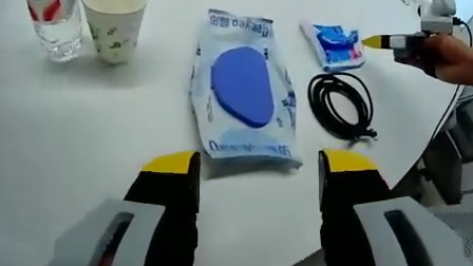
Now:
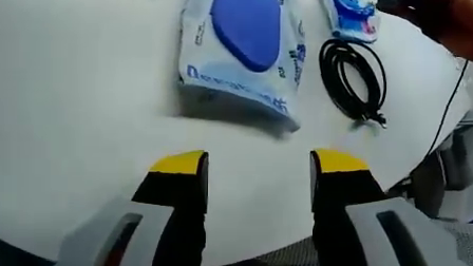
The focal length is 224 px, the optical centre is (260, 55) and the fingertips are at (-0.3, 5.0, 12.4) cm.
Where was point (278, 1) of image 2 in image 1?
[263, 57]
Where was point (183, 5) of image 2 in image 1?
[188, 88]
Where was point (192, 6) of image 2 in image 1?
[196, 88]
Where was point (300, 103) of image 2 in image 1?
[298, 142]
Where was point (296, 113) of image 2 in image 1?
[297, 153]
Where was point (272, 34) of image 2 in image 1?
[265, 90]
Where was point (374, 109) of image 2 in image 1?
[364, 126]
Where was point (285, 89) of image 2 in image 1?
[285, 135]
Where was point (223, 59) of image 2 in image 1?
[232, 127]
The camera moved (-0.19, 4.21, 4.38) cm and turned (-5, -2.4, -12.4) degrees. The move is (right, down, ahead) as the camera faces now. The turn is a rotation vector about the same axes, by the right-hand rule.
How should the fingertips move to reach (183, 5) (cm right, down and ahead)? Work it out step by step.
Same point in image 1: (188, 88)
Lens distortion: too large to triangulate
Depth: about 19.3 cm
Right of the camera: about -7.1 cm
Down from the camera: about -4.6 cm
Offset = (right, down, depth) - fingertips = (-7.1, -4.6, 19.3) - (-0.3, 5.0, 12.4) = (-6.8, -9.6, 6.9) cm
Would the fingertips close on that exact spot? no
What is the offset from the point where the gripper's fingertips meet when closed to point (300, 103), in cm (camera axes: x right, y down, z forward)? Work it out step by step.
Same point in image 1: (298, 142)
Lens distortion: too large to triangulate
Depth: about 20.7 cm
Right of the camera: about 3.8 cm
Down from the camera: about 4.6 cm
Offset = (right, down, depth) - fingertips = (3.8, 4.6, 20.7) - (-0.3, 5.0, 12.4) = (4.1, -0.4, 8.3) cm
Would the fingertips close on that exact spot? no
